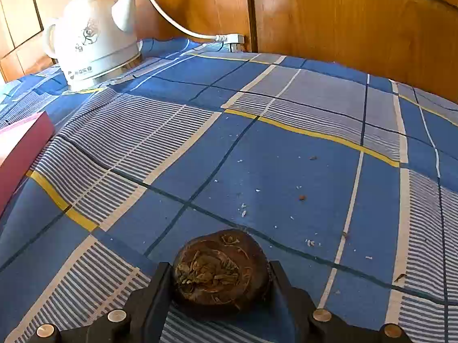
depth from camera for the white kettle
11.7 inches.
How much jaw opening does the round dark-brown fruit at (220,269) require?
1.6 inches.
